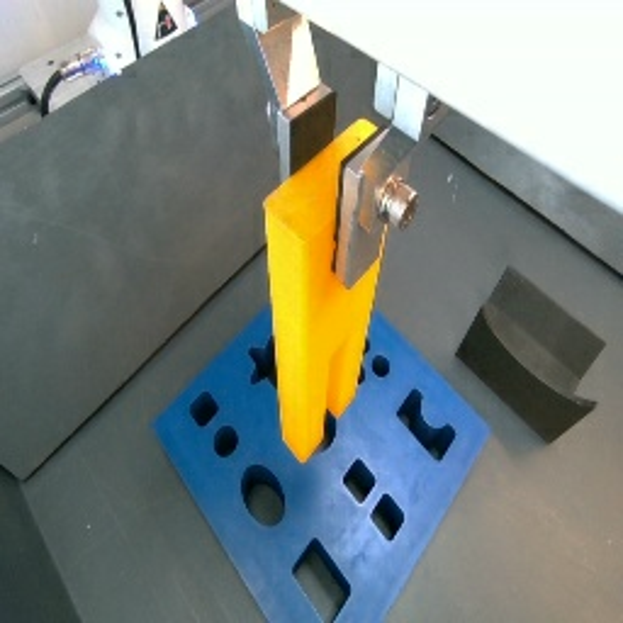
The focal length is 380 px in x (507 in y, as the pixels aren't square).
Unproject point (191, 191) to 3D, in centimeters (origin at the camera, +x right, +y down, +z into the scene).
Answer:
(-13.2, -10.8, 44.5)

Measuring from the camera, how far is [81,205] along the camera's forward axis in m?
0.387

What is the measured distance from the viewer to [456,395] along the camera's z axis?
1.230ft

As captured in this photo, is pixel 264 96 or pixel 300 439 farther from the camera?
pixel 264 96

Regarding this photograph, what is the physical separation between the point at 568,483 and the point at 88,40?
82.8 cm

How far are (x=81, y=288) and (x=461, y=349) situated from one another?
418mm

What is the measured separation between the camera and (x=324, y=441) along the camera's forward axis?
399 mm

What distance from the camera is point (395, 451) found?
35.1cm

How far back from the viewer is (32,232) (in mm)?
366

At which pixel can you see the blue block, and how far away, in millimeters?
(329,463), 345 millimeters

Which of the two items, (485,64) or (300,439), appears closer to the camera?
(485,64)

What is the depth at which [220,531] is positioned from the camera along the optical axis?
318 millimetres

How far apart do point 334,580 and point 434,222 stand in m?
0.374

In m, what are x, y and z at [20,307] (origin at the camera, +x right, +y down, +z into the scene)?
(-0.274, -0.005, 0.364)

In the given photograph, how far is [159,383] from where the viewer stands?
427 mm

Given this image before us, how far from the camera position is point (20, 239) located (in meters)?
0.361

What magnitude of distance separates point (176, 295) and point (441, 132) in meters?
0.450

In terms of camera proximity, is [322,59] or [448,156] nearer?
[322,59]
